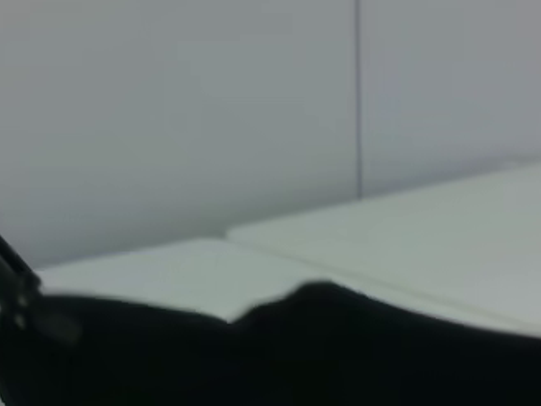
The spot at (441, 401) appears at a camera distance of 457 mm.
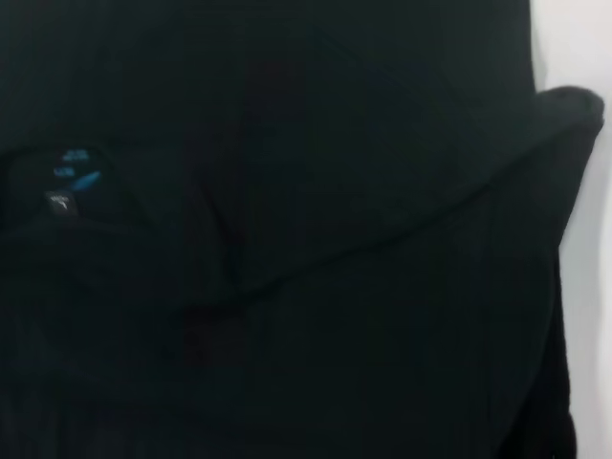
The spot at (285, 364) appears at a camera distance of 249 mm.
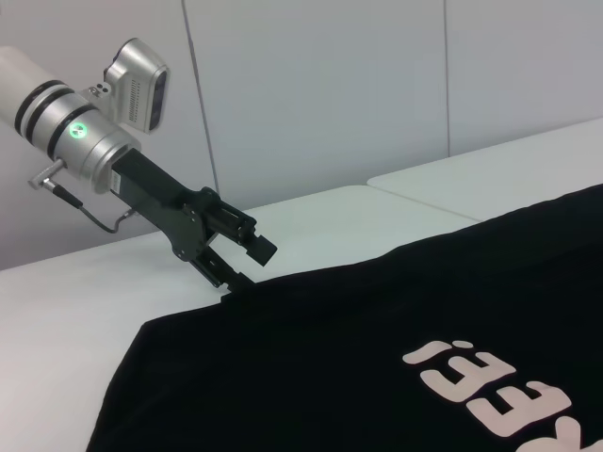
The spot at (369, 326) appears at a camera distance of 424 mm.
